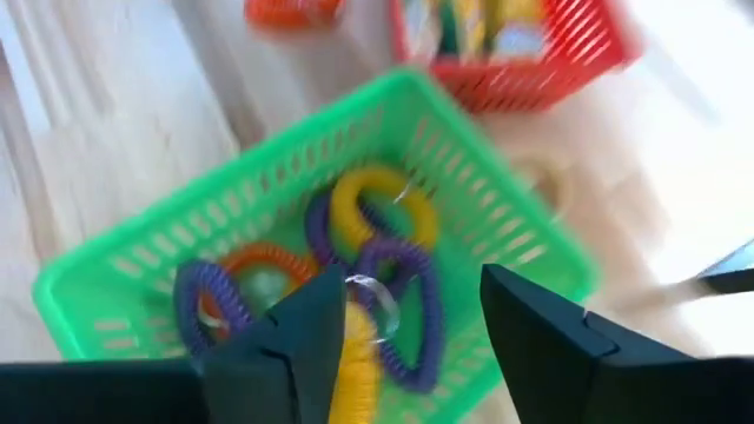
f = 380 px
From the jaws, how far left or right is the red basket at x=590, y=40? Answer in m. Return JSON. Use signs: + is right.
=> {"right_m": 0.096}
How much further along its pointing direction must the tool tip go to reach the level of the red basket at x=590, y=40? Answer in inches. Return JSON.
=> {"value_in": 4.7}
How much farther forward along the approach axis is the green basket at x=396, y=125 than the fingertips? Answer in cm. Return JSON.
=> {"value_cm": 8.0}
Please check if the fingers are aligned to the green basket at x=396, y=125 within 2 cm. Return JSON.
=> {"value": false}
